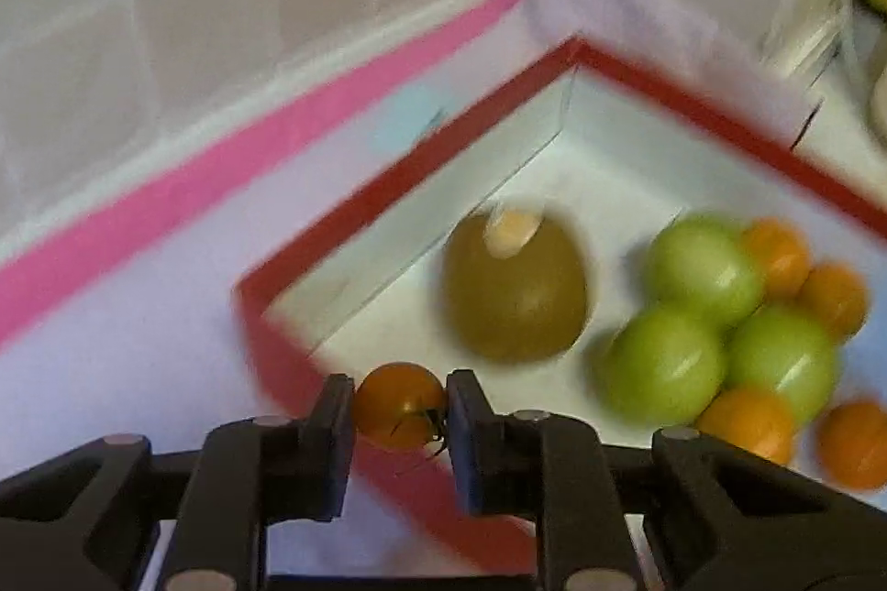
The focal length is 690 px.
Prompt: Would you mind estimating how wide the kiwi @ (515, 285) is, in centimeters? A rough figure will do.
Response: I'd say 6 cm.

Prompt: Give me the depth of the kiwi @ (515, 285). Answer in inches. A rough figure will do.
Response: Looks like 10 in.

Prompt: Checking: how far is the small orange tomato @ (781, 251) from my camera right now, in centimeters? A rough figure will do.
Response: That's 28 cm.

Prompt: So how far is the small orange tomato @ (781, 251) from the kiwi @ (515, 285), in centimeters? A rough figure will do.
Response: I get 14 cm.

